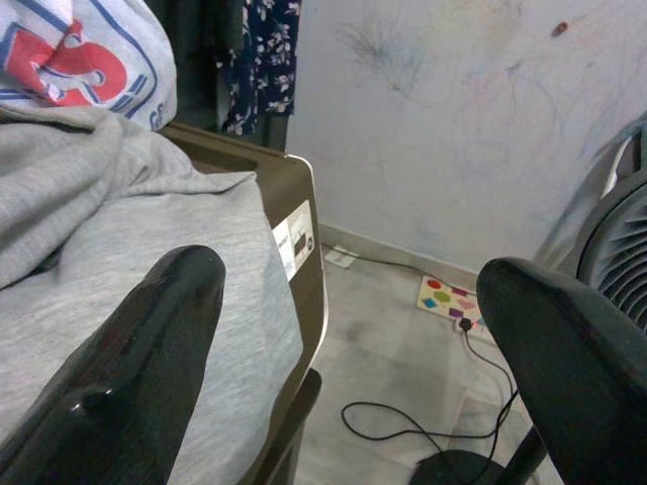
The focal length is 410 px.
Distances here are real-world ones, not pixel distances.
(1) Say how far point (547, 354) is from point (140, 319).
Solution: ~7.3 cm
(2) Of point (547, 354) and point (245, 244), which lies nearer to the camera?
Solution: point (547, 354)
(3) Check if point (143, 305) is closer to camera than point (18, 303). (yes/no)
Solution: yes
